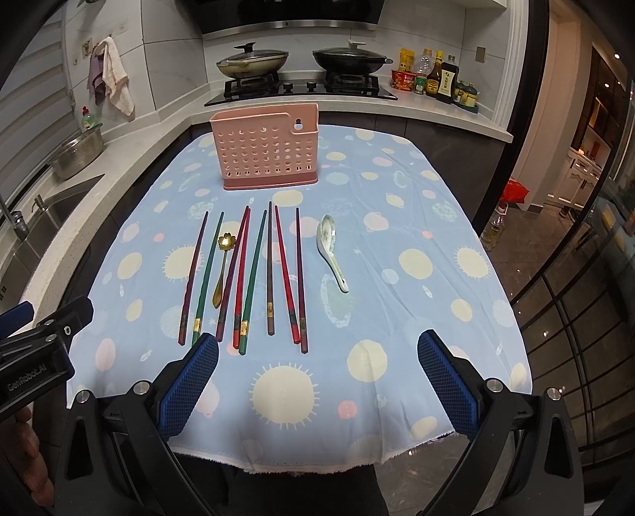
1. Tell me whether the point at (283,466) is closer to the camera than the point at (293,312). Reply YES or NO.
YES.
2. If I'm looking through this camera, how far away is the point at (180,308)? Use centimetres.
Somewhere near 28.0 centimetres.
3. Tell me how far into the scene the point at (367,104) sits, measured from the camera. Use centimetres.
Depth: 70.4 centimetres.
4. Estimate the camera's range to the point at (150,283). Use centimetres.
The camera is 30.0 centimetres from the point at (150,283).
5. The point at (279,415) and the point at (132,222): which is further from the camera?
The point at (132,222) is further away.
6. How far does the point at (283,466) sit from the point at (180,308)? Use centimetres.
Just about 22.6 centimetres.
